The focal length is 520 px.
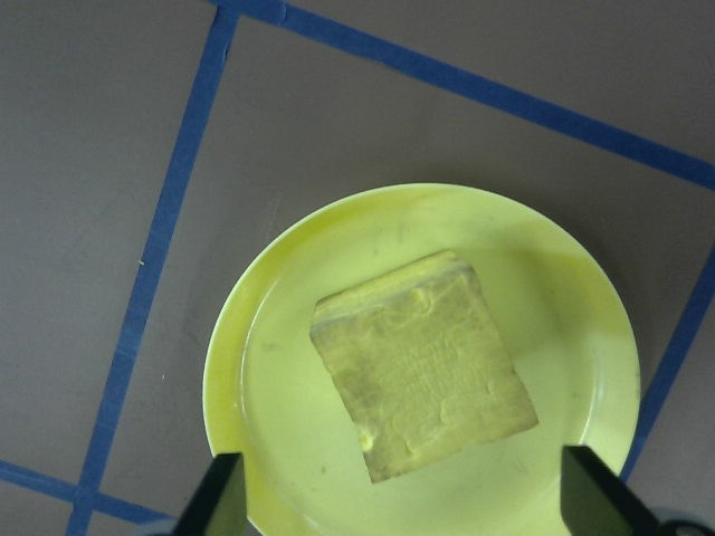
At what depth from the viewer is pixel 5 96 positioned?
218 mm

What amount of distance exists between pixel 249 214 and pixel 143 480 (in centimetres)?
13.9

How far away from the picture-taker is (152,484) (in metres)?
0.248

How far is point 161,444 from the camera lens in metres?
0.244

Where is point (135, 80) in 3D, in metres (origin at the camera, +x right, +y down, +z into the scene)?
(-0.095, -0.078, 0.217)

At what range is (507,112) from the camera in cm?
21.8

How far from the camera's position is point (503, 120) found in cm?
21.9

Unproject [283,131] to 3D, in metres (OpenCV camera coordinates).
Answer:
(-0.034, -0.058, 0.220)

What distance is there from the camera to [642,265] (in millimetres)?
229

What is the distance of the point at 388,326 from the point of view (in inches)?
6.94

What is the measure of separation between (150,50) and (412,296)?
0.494ft

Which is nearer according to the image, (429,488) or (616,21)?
(616,21)

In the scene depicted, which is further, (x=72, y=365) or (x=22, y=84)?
(x=72, y=365)

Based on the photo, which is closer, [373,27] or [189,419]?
[373,27]

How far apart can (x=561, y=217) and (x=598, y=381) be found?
0.246 feet

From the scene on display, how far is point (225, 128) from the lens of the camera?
22.0 cm

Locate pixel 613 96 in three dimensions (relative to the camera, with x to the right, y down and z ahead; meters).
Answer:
(0.106, -0.072, 0.217)

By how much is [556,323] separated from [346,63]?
0.144 m

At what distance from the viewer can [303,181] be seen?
0.733ft

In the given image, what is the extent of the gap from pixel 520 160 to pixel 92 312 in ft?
0.661

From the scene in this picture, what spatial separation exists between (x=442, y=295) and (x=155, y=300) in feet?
0.438
